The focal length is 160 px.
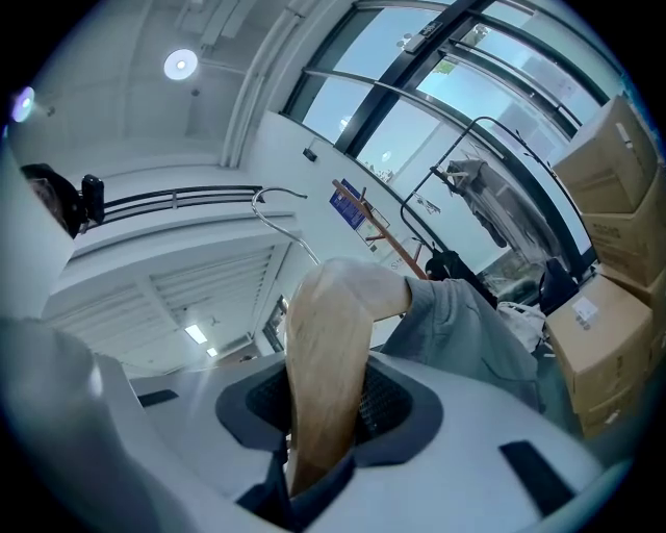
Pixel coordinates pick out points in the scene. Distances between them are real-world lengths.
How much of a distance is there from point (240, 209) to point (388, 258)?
1.69 meters

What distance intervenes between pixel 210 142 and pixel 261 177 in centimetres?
136.8

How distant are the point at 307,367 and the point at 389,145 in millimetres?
1968

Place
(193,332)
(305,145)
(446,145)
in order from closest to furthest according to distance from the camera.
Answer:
(446,145) < (305,145) < (193,332)

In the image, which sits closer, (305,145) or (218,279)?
(305,145)

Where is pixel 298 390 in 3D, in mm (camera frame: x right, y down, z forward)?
(-21, 73, 76)

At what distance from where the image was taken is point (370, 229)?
4.607 ft

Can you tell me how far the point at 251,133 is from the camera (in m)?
2.31

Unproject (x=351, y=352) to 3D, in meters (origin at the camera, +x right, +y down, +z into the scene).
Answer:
(0.010, 0.048, 0.081)

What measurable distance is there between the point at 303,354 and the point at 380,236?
26.83 inches

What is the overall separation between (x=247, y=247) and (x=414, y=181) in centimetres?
192.8

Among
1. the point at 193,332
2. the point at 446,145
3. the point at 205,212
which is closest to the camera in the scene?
the point at 446,145

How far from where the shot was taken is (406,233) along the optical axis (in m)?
1.21

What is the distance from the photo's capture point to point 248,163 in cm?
261.9

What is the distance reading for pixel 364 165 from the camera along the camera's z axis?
63.10 inches

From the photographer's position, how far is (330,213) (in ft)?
5.44

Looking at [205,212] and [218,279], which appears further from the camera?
[218,279]

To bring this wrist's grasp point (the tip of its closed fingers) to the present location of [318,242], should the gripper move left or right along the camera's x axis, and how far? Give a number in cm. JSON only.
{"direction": "left", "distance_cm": 16.7}

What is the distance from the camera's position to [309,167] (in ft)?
5.52

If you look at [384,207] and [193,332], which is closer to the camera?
[384,207]

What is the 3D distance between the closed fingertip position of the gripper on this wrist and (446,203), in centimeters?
160.3

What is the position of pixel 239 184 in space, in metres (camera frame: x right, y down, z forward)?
(-1.618, -1.414, 2.297)

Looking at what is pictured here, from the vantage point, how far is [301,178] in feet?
5.94

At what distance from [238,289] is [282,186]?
6.115 ft

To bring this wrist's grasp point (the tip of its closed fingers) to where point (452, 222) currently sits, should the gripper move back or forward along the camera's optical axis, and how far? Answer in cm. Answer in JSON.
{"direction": "forward", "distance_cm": 107.8}

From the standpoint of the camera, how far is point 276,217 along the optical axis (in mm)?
1929

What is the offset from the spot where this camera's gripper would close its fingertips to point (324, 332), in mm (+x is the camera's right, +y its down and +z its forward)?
(2, -17, -25)
